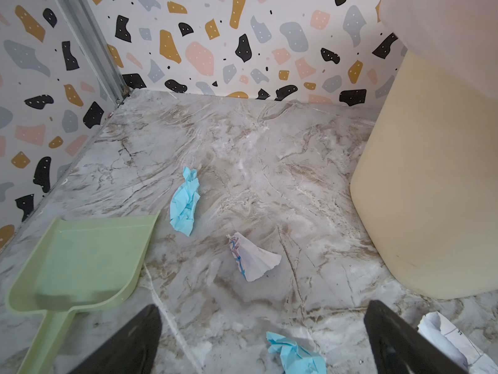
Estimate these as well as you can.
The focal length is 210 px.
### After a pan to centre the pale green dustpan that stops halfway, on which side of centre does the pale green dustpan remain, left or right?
left

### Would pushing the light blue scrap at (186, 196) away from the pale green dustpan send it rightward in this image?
yes

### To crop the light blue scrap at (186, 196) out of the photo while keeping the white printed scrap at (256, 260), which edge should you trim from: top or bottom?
top

